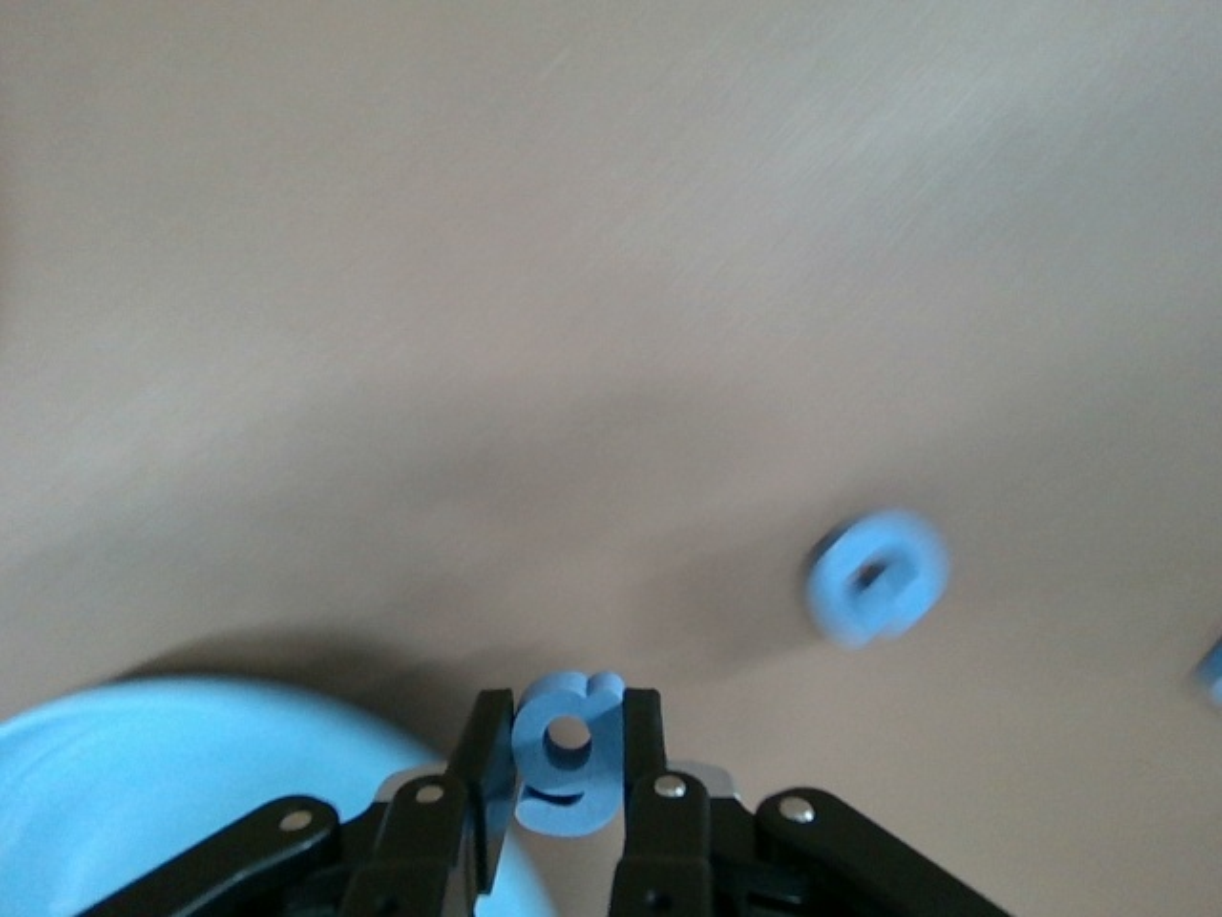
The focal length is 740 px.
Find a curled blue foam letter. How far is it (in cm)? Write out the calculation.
Pixel: (569, 797)
Edge pixels: (568, 673), (568, 835)
Span in pixels = 835 - 673 = 162 px
Physical span ≈ 3.3 cm
Distance = focal length · physical span / span in pixels = 740 · 3.3 / 162 = 15.1 cm
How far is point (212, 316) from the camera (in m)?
0.193
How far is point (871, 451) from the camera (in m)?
0.196
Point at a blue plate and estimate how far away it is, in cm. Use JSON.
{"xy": [125, 772], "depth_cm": 20.9}
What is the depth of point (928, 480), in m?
0.197
